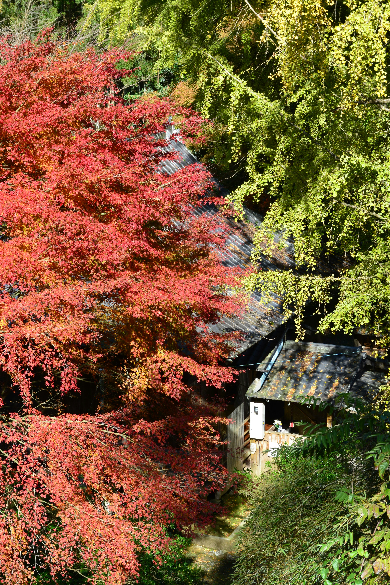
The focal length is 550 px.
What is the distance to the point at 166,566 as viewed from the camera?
25.5 ft

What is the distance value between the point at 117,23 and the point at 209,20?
3.86 metres

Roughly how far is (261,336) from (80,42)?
5.99 metres

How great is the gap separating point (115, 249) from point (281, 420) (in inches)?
342

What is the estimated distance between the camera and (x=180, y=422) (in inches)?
269

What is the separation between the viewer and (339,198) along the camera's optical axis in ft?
28.1

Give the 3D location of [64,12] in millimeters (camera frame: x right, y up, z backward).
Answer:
(-6391, 13781, -27028)

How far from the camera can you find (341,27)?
278 inches

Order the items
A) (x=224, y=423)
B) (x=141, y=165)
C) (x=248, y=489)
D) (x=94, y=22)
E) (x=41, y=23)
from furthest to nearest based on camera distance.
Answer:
(x=94, y=22) → (x=41, y=23) → (x=224, y=423) → (x=248, y=489) → (x=141, y=165)

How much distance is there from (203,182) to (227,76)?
4.93m

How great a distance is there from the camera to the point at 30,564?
6482 millimetres

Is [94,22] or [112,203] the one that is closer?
[112,203]

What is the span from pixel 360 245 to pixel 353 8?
179 inches

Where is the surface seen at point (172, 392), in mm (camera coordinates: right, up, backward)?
(-270, -1177, -6446)

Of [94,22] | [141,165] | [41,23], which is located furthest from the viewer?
[94,22]

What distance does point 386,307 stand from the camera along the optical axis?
8.24 meters

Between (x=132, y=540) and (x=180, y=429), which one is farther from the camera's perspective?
(x=180, y=429)

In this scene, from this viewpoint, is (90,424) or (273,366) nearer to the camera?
(90,424)

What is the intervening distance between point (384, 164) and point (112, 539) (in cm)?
606

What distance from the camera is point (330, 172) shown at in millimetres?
8475

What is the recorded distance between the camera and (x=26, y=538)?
18.9ft

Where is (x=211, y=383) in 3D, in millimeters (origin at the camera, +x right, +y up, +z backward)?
(210, -1144, -6860)

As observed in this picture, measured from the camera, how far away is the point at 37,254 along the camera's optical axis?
16.4ft
